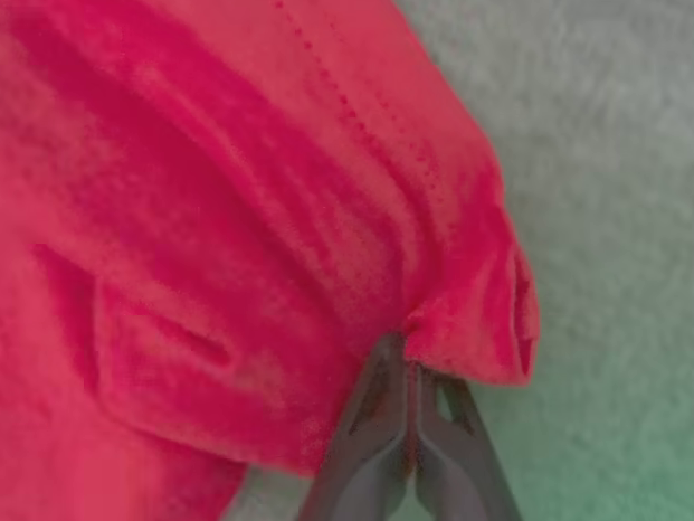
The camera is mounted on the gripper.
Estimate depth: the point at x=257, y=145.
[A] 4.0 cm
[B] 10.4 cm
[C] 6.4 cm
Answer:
[B] 10.4 cm
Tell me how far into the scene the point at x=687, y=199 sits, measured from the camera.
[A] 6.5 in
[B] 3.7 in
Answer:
[B] 3.7 in
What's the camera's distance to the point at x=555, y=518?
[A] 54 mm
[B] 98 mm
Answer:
[B] 98 mm
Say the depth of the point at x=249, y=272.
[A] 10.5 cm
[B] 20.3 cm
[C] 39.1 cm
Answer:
[A] 10.5 cm
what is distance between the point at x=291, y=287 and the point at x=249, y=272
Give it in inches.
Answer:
0.3 in
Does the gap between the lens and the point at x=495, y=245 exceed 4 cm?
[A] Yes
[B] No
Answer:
[A] Yes
